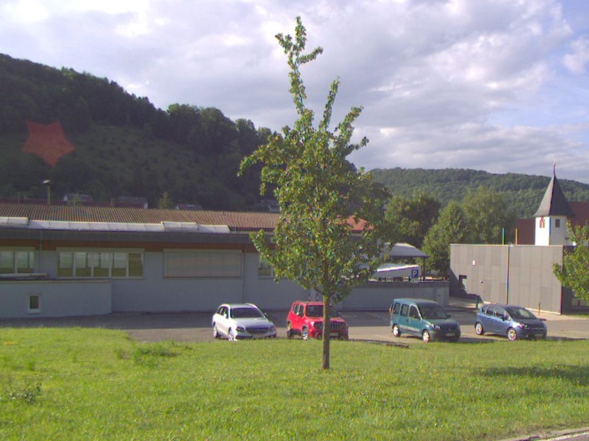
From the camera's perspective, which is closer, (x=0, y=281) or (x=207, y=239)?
(x=0, y=281)

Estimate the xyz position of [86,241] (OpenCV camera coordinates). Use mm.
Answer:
(-12130, 1228, 37497)

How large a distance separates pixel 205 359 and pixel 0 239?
25.2 metres

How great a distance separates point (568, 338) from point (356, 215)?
17093 millimetres

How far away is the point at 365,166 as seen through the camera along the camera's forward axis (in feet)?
50.3

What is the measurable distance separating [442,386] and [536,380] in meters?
2.17

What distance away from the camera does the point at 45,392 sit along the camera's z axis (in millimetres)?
9526

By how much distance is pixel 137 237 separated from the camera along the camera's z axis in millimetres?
38570

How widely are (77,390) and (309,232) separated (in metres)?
6.26

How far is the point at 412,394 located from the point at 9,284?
30.5 m

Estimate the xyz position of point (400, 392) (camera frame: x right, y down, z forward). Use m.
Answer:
(1.59, 2.48, 9.25)

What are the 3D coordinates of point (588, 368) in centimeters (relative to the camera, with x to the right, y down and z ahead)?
(581, 281, 1202)

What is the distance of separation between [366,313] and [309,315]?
1379 cm

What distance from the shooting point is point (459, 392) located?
9.41 meters

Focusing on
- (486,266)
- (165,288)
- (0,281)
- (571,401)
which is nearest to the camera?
(571,401)

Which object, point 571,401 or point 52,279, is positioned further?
point 52,279

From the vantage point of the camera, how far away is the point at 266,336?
823 inches

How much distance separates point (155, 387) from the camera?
1020 centimetres

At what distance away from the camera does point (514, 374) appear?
1130 cm

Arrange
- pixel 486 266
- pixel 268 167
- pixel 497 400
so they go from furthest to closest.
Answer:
pixel 486 266 → pixel 268 167 → pixel 497 400

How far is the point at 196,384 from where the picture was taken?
34.1ft

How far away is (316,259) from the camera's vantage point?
44.5 feet
